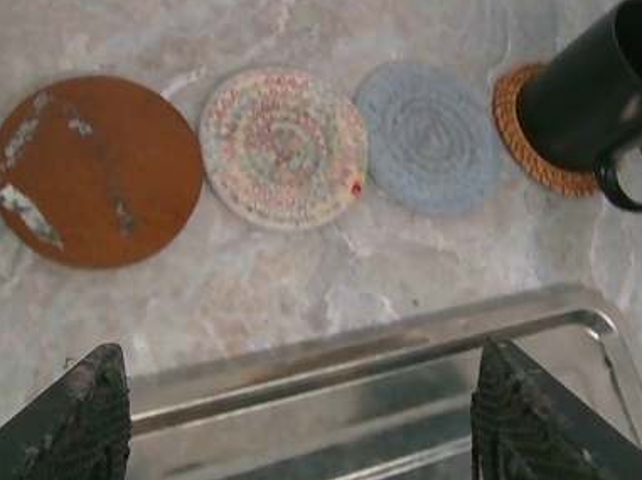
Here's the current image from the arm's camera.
Prompt: How should the woven coaster at [283, 145] be displaced, using the camera's left/right, up/down and forward/back directions, so that it sits where the brown coaster at [98, 170] is? (in centimeters) Positive means right and down and forward. Format: JSON
Response: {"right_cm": -9.7, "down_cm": 1.4, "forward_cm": -4.6}

Prompt: Tell me whether the blue-grey coaster at [427, 135] is left or right of the brown coaster at [98, 170] in the image. Format: JSON
Response: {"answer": "right"}

Prompt: If the gripper fingers can only open to 6.6 cm, is the woven coaster at [283, 145] narrow enough to fit between them? Format: JSON
Response: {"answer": false}

